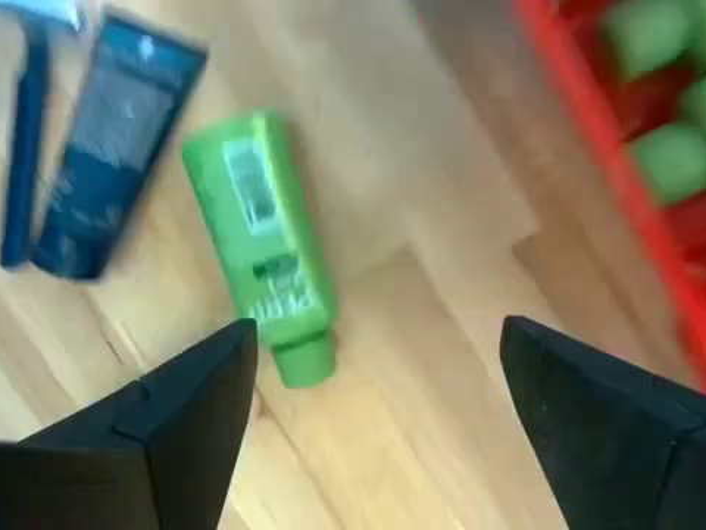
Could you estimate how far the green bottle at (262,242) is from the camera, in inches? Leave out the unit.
6.5
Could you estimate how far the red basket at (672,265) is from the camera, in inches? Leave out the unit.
4.4
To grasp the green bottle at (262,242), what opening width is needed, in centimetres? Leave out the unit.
3.5
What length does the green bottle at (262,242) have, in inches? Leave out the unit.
3.8
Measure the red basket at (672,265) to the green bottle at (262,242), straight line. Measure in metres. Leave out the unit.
0.118
